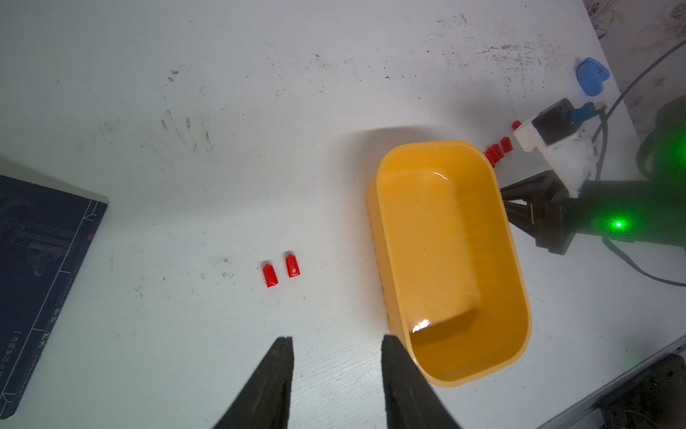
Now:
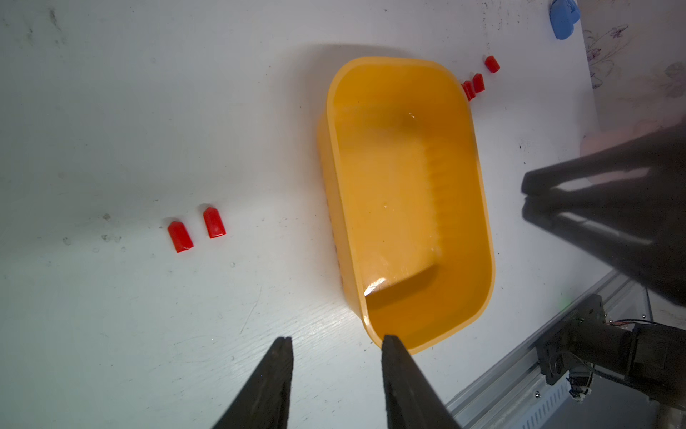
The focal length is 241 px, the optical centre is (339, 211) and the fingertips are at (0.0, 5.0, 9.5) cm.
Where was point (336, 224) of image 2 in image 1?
[382, 268]
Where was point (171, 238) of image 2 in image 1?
[264, 276]
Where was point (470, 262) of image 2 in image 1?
[506, 306]
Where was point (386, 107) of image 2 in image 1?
[424, 173]
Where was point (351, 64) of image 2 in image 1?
[396, 149]
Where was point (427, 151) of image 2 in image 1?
[460, 207]
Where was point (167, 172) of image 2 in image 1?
[263, 229]
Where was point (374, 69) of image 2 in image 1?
[413, 151]
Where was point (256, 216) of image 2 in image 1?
[321, 260]
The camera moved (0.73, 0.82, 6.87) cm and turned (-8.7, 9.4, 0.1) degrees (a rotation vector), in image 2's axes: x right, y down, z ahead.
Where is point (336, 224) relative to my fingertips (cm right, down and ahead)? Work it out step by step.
In image 1: (382, 268)
Lens distortion: small
Without the rotation = (382, 268) rotated by (8.7, -9.4, -0.1) degrees = (341, 230)
Shift in y = 230 − 224 = 6 px, too small to triangulate
Estimated depth ≈ 23.3 cm
Right of the camera = (x − centre x) × depth ÷ focal length = (336 − 339) × 23.3 ÷ 241 = -0.3 cm
Down from the camera = (y − centre y) × depth ÷ focal length = (224 − 211) × 23.3 ÷ 241 = 1.3 cm
From the fingertips = (right, down, depth) − fingertips = (-0.3, 1.3, 23.3) − (0.0, 5.0, 9.5) = (-0.3, -3.7, 13.8) cm
Would the fingertips close on that exact spot? no
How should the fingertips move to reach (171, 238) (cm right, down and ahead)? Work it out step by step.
In image 1: (264, 276)
Lens distortion: small
Without the rotation = (264, 276) rotated by (8.7, -9.4, -0.1) degrees = (221, 241)
Shift in x = 221 − 171 = 50 px
Pixels from centre = 221 − 339 = -118 px
Depth = (focal length × move right − pixels from centre × move ahead) ÷ shift = (241 × 0.73 − (-118) × 6.87) ÷ 50 = (175.93 − (-810.66)) ÷ 50 = 986.59 ÷ 50 = 19.7 cm
Right of the camera = (x − centre x) × depth ÷ focal length = (171 − 339) × 19.7 ÷ 241 = -13.7 cm
Down from the camera = (y − centre y) × depth ÷ focal length = (238 − 211) × 19.7 ÷ 241 = 2.2 cm
From the fingertips = (right, down, depth) − fingertips = (-13.7, 2.2, 19.7) − (0.0, 5.0, 9.5) = (-13.7, -2.8, 10.2) cm
Would the fingertips close on that exact spot? no
